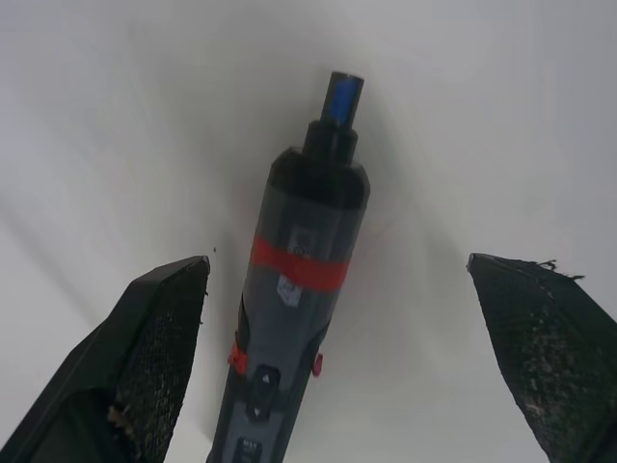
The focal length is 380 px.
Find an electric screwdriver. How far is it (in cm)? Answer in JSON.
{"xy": [315, 195], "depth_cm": 10.6}
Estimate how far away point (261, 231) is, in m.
0.118
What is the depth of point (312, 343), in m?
0.130
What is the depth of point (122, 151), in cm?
13.6
